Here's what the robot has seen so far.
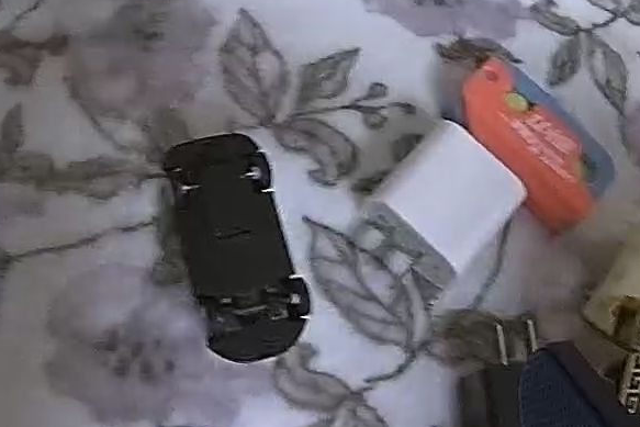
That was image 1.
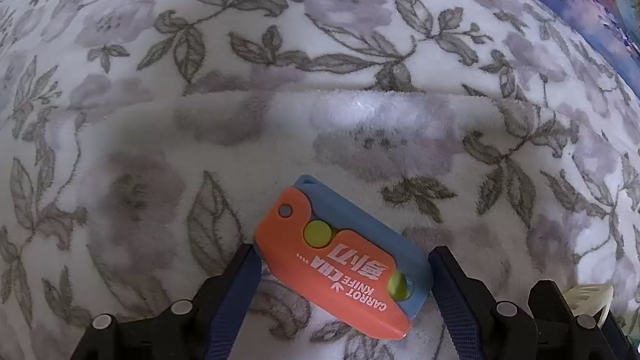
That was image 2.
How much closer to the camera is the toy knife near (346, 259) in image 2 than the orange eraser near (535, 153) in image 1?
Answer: 0.131 metres
